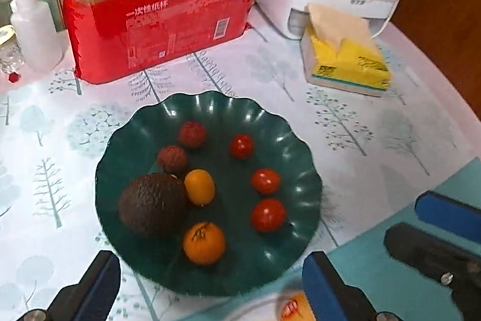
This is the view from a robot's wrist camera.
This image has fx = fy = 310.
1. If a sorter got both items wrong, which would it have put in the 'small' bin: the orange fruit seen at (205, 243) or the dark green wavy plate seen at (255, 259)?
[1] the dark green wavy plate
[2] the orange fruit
1
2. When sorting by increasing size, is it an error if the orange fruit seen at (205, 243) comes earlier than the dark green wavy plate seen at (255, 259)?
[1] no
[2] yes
1
